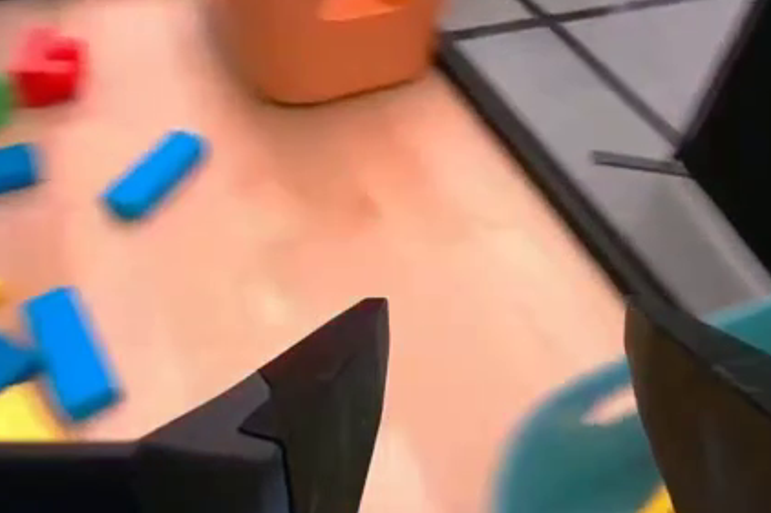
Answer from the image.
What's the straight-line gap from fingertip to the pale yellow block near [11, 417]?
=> 28.4 centimeters.
